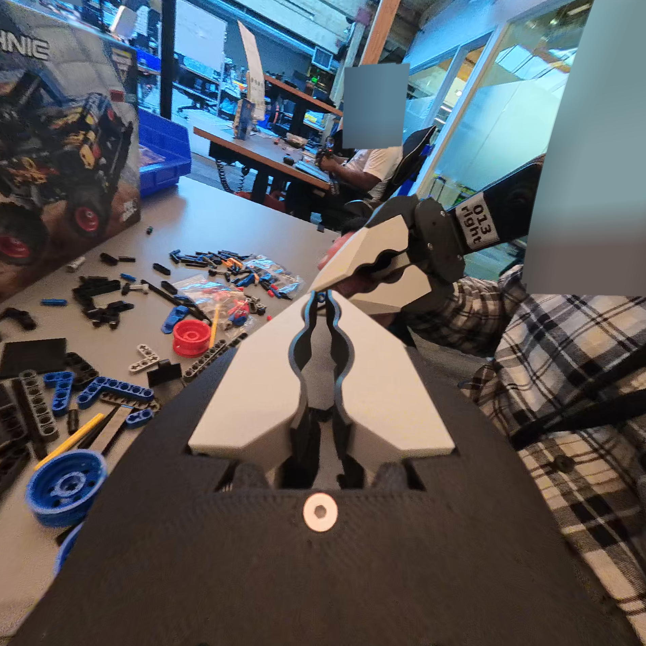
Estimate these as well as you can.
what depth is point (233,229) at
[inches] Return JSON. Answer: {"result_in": 19.3}
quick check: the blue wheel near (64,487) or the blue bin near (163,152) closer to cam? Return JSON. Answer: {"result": "blue wheel"}
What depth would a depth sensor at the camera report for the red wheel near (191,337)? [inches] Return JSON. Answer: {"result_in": 9.8}
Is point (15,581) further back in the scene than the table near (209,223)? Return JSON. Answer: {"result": false}
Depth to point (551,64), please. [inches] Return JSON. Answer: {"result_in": 112.2}
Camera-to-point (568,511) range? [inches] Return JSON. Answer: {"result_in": 7.2}
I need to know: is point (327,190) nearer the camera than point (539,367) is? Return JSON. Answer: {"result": false}
